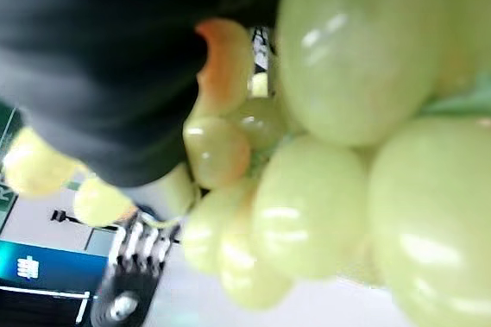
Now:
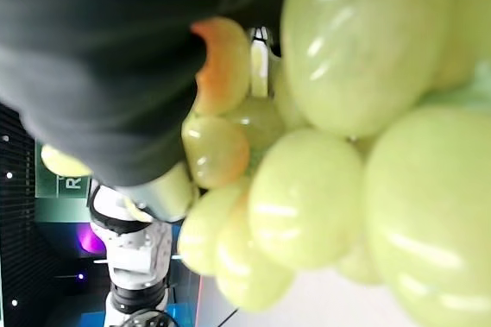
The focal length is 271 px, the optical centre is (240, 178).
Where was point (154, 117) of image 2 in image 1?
on the gripper
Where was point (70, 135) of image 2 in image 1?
on the gripper
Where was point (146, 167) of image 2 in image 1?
on the gripper
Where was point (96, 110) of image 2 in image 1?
on the gripper
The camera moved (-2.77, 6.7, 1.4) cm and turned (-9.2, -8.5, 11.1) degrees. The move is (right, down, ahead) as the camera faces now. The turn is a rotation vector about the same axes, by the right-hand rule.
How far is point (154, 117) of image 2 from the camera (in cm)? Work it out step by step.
In image 1: it moves with the camera, so can't triangulate
Depth by eye ≈ 6.3 cm
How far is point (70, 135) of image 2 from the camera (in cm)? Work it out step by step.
In image 1: it moves with the camera, so can't triangulate
Depth by eye ≈ 6.2 cm
